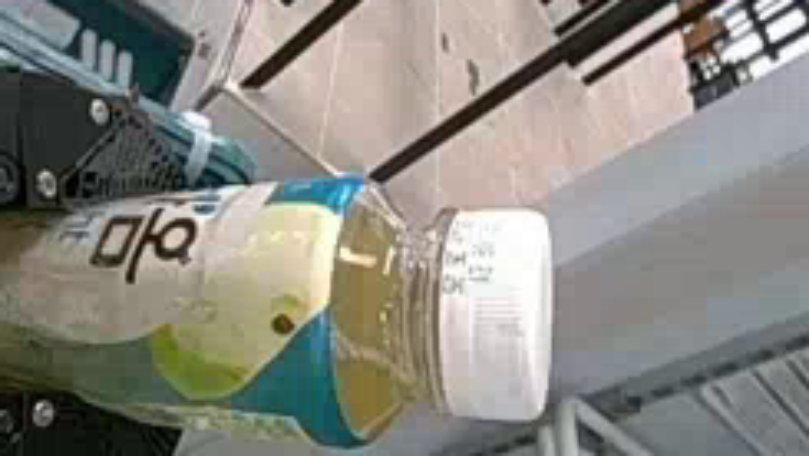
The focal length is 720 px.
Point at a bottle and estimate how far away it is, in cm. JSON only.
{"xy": [255, 308], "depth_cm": 13.0}
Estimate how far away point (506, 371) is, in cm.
12.8
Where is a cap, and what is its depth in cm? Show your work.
Pixel: (496, 256)
Edges: (495, 209), (495, 417)
Apparent size = 417 - 209 = 208 px
Physical size ≈ 3.9 cm
Distance = focal length · physical size / apparent size = 720 · 3.9 / 208 = 13.5 cm
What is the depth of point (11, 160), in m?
0.134
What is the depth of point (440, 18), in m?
1.938
